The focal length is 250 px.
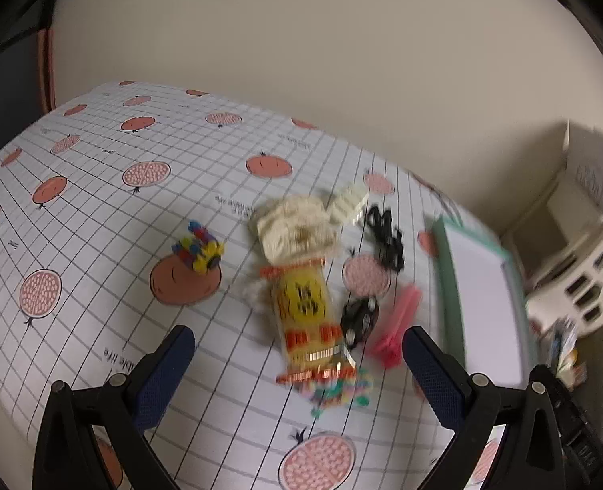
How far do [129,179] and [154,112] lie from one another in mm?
266

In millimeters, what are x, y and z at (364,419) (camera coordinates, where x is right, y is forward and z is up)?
(64, 195, -173)

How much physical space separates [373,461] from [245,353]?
174 mm

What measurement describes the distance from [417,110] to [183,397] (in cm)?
62.3

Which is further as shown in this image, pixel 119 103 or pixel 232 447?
pixel 119 103

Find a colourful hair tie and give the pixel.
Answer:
[200,249]

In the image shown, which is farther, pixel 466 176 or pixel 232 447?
pixel 466 176

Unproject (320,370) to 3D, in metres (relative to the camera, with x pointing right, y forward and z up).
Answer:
(0.014, 0.161, -0.090)

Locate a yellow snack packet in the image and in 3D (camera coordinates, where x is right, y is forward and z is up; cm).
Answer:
[304,307], at (0.3, 18.6, -4.8)

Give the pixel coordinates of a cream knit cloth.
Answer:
(294, 227)

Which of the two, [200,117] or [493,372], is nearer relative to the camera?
[493,372]

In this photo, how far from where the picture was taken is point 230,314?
229 mm

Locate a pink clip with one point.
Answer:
(398, 323)

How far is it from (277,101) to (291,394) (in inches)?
25.80

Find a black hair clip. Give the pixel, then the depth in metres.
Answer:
(386, 239), 0.333 metres

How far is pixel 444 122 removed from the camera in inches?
16.61

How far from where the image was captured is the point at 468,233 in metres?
0.423

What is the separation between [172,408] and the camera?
15.5 cm

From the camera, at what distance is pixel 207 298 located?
23.1cm

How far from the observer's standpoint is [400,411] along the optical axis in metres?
0.207

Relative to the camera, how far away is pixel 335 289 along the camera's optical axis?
283 mm

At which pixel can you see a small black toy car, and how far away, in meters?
(360, 319), 0.224 meters

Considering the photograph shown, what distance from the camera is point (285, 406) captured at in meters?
0.188
